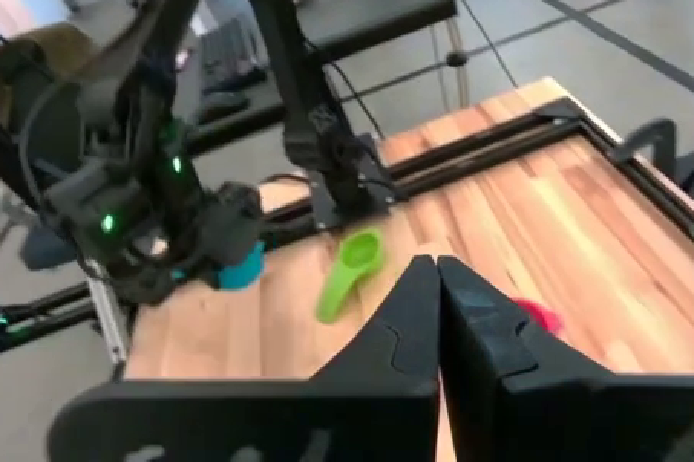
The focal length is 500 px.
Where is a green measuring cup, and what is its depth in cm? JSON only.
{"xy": [359, 260], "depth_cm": 66.4}
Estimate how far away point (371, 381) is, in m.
0.06
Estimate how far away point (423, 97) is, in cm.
266.7
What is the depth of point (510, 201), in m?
0.70
